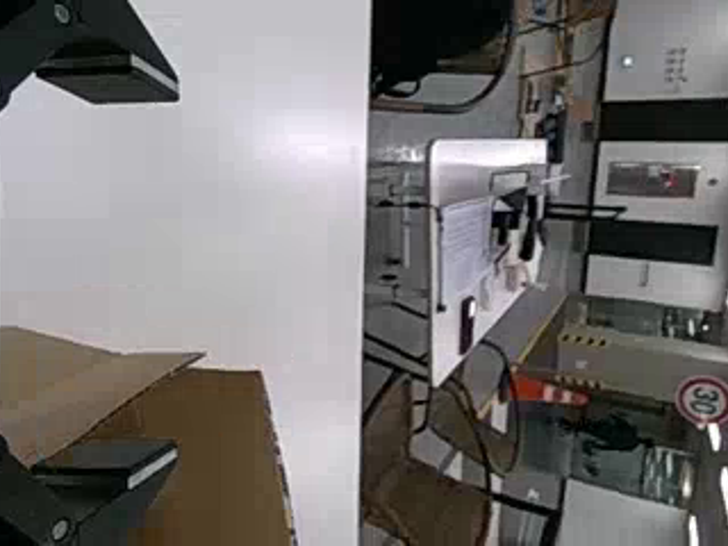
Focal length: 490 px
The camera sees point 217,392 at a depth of 0.22 metres.
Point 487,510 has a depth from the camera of 1.71 metres.
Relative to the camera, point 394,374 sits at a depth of 1.66 metres.
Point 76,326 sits 0.34 metres from the camera.
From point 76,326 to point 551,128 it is 5.42 metres.
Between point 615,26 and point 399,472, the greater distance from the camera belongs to point 615,26.
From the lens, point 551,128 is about 5.04 metres away.
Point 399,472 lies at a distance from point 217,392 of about 1.72 metres.
